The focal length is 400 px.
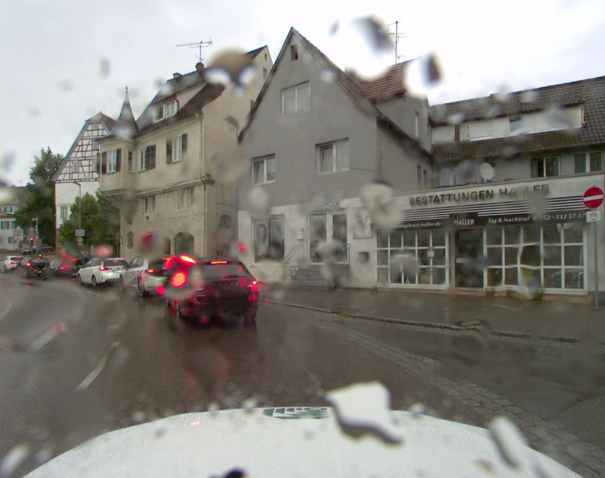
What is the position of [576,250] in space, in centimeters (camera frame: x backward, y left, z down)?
(-1244, -837, 36)

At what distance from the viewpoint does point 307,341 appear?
1755cm

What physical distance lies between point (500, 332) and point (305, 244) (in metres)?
10.9

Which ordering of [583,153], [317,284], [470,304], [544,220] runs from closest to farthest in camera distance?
[470,304], [544,220], [317,284], [583,153]

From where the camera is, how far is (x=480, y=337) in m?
7.30

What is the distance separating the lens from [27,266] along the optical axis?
92.2 feet

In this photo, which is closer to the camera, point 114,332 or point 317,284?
point 114,332

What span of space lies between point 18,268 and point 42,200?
41839 mm

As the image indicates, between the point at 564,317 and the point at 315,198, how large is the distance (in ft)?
34.8

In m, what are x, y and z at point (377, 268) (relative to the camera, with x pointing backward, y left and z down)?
(-15.52, -2.92, 1.14)

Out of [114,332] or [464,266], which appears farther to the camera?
[464,266]

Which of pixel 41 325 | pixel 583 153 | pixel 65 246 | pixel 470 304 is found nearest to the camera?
pixel 41 325

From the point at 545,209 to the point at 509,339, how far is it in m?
7.69

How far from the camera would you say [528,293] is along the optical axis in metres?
12.5

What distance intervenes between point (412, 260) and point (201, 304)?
32.0 ft

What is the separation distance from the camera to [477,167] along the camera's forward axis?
2348 cm

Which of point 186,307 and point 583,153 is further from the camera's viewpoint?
point 583,153

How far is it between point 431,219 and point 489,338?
24.7 feet

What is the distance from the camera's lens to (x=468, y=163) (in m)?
23.4

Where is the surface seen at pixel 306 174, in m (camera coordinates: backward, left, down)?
(-17.93, -0.16, -2.82)

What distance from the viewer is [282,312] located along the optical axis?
10.1m

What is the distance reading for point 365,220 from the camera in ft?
53.1

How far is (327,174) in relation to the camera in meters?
17.3
